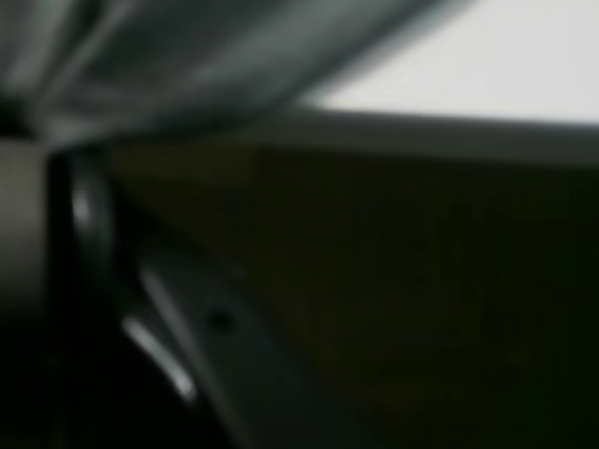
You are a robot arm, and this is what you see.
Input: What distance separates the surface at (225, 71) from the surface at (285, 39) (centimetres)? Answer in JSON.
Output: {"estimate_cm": 0.8}
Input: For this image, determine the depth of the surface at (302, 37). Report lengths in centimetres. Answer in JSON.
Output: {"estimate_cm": 9.9}
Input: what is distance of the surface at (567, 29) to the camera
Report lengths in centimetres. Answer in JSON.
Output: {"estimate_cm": 10.8}
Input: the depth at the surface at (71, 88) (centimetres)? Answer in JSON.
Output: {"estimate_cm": 9.3}
